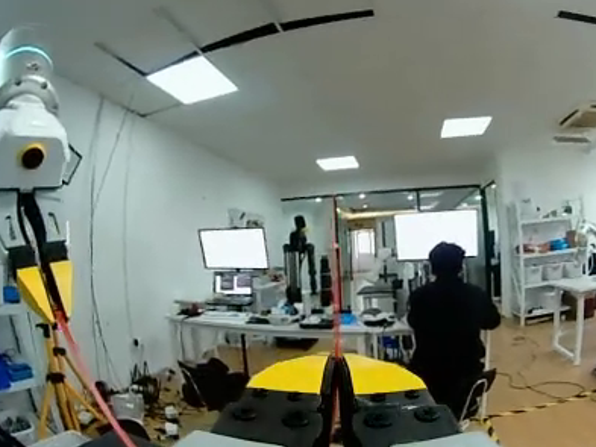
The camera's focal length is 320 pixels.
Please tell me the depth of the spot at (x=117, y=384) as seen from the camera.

227.1 centimeters

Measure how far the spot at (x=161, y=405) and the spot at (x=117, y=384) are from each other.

52.5 centimeters

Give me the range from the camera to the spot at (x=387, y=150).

435.4 centimeters

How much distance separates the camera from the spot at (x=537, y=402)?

155.1 centimeters

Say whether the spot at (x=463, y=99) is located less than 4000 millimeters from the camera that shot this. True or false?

true

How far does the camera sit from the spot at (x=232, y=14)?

161.6 centimeters

